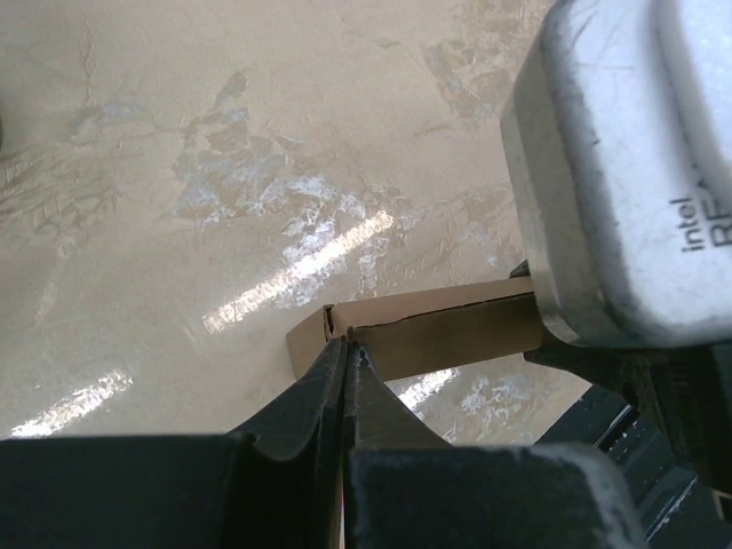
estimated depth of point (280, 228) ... 30 cm.
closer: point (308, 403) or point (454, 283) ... Point (308, 403).
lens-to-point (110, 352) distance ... 26 cm.
